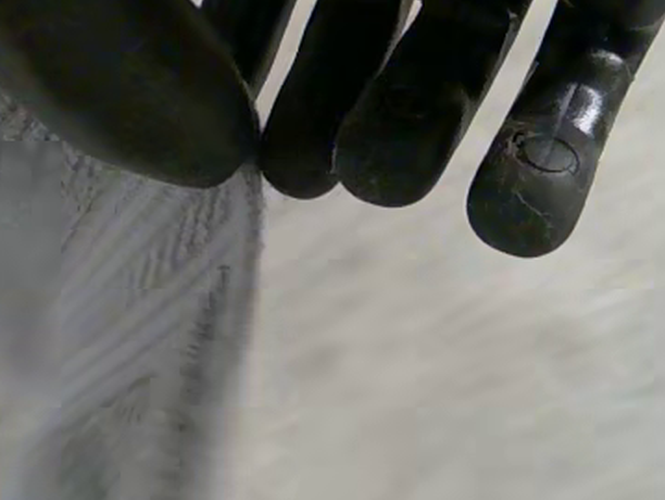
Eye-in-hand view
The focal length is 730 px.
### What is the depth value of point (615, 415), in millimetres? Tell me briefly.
The z-distance from the camera to point (615, 415) is 592 millimetres.

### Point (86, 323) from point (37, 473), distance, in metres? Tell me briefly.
Point (86, 323) and point (37, 473) sit about 0.13 metres from each other.

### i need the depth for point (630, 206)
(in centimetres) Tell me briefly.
Measured from the camera, point (630, 206) is 63 centimetres away.

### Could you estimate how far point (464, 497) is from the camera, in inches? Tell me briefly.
The distance between the lens and point (464, 497) is 23 inches.

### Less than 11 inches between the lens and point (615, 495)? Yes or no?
No.

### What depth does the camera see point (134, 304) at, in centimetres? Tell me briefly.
The distance between the lens and point (134, 304) is 61 centimetres.

